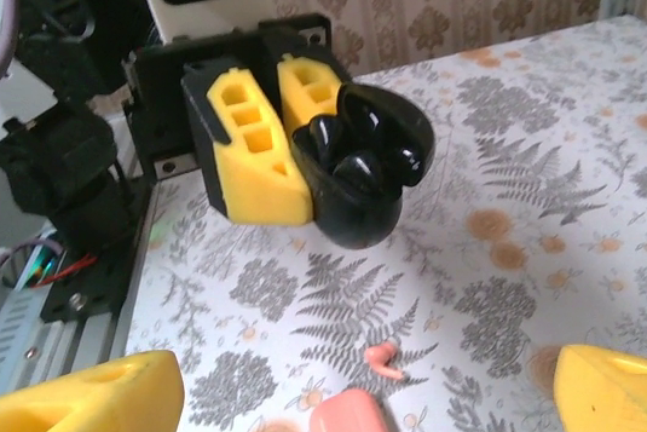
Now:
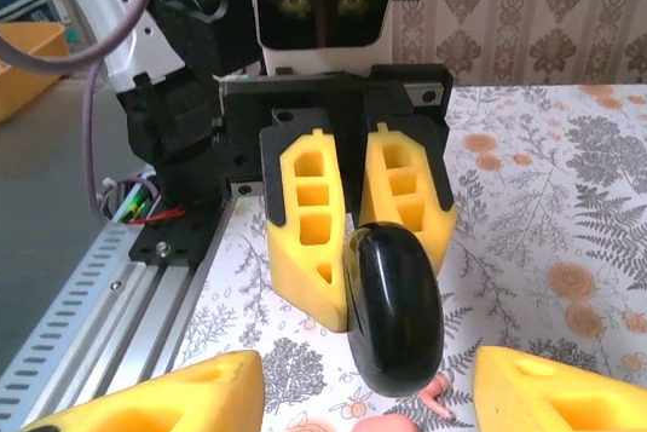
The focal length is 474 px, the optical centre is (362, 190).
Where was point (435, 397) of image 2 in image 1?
[387, 363]
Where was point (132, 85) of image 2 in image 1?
[3, 134]
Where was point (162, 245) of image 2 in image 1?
[76, 297]
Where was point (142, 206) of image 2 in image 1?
[47, 266]
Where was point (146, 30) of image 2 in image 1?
[6, 75]
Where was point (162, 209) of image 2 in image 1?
[70, 263]
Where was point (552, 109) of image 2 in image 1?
[440, 79]
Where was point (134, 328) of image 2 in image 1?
hidden
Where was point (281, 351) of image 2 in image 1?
[225, 366]
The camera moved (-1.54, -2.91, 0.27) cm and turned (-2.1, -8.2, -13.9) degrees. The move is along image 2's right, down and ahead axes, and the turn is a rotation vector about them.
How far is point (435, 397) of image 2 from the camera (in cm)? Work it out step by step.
Same point in image 1: (387, 363)
Lens distortion: small
Corrected for the turn = (387, 363) rotated by (2.1, 8.2, 13.9) degrees = (414, 355)
Parallax in y = 355 − 397 = -42 px
Pixels from centre = 355 − 190 = 165 px
Depth = (focal length × move down − pixels from centre × move ahead) ÷ parallax = (474 × (-2.91) − 165 × 0.27) ÷ (-42) = (-1379.34 − 44.55) ÷ (-42) = -1423.89 ÷ (-42) = 33.9 cm
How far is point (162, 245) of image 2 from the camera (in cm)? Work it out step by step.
Same point in image 1: (76, 297)
Lens distortion: small
Corrected for the turn = (76, 297) rotated by (2.1, 8.2, 13.9) degrees = (149, 214)
Parallax in y = 214 − 245 = -31 px
Pixels from centre = 214 − 190 = 24 px
Depth = (focal length × move down − pixels from centre × move ahead) ÷ parallax = (474 × (-2.91) − 24 × 0.27) ÷ (-31) = (-1379.34 − 6.48) ÷ (-31) = -1385.82 ÷ (-31) = 44.7 cm
